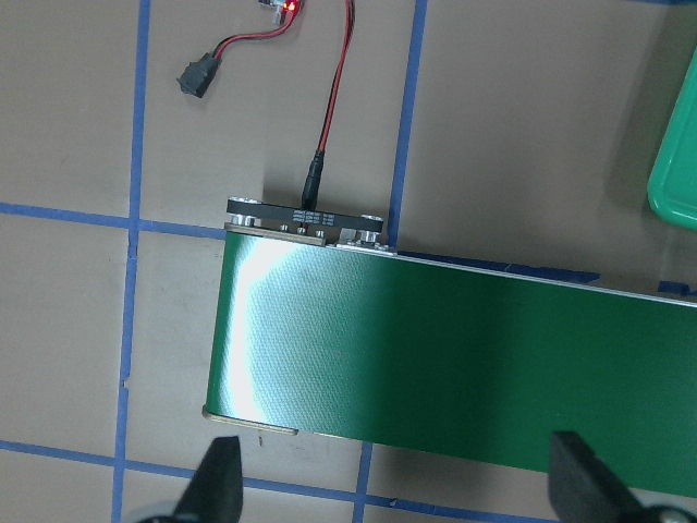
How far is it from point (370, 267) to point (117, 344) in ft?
0.886

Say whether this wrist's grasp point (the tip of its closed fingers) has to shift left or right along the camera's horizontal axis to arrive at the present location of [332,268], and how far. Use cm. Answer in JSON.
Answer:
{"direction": "left", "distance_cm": 2.7}

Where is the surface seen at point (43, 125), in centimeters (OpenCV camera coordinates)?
(-28.2, -12.6, 46.1)

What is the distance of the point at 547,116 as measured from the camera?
0.430 m

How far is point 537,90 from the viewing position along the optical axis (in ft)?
1.404

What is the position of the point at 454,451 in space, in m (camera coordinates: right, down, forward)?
(0.080, 0.146, 0.393)

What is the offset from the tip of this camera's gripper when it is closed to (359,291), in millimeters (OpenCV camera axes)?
(-6, -36, 226)

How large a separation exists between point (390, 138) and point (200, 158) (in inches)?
6.72

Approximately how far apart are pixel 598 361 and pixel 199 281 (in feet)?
1.126

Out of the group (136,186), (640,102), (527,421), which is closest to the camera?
(527,421)

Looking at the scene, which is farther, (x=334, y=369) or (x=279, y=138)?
(x=279, y=138)

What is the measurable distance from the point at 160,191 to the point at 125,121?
6.9 cm

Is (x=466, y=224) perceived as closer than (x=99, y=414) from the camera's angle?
Yes

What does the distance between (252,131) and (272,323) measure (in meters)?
0.175

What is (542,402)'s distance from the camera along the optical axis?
1.262 feet

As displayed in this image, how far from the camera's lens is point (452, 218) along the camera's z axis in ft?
1.465

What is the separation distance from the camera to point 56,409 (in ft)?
1.630

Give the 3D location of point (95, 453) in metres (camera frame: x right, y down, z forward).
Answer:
(-0.254, 0.189, 0.500)

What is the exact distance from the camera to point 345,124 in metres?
0.442

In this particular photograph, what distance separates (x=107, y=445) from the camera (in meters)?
0.498

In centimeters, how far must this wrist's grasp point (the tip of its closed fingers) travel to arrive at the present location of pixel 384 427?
24.6

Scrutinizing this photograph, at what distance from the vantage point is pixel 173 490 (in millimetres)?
500

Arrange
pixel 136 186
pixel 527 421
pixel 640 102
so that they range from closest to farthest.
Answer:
pixel 527 421 → pixel 640 102 → pixel 136 186

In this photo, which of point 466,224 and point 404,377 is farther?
point 466,224

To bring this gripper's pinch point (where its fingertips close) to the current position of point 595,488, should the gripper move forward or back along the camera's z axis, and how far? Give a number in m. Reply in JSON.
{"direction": "back", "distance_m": 0.044}

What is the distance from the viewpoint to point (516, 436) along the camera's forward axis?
0.389 meters

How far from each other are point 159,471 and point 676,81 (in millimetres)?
588
